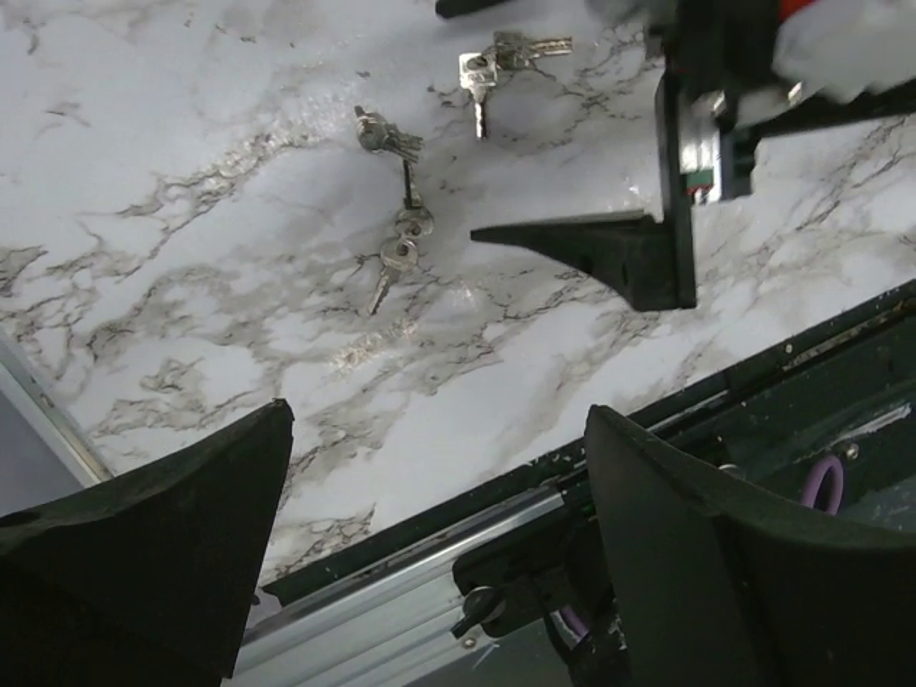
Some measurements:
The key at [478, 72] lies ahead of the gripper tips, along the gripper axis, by twenty centimetres.
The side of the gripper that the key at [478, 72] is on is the right.
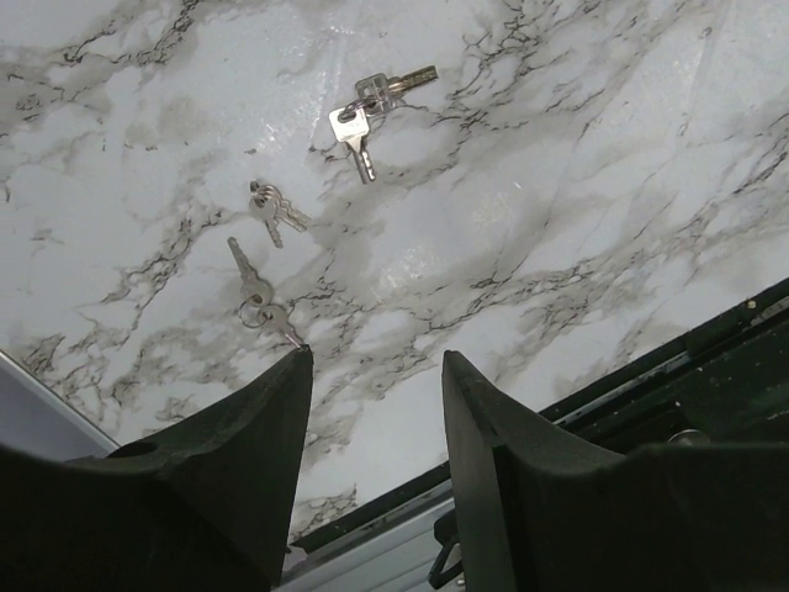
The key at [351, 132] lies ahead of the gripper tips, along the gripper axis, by fifteen centimetres.
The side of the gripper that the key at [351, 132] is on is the left.
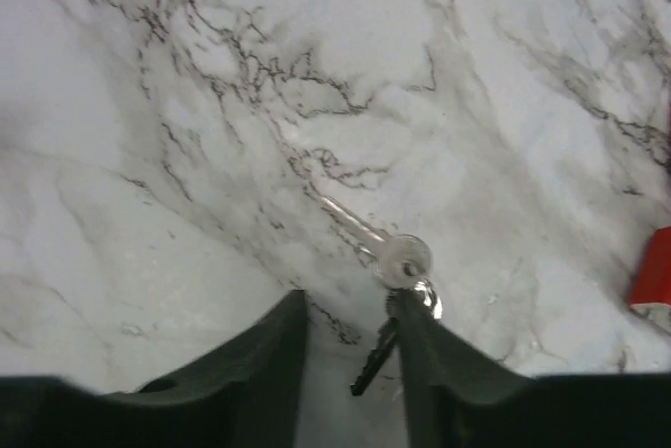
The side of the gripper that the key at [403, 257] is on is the right.
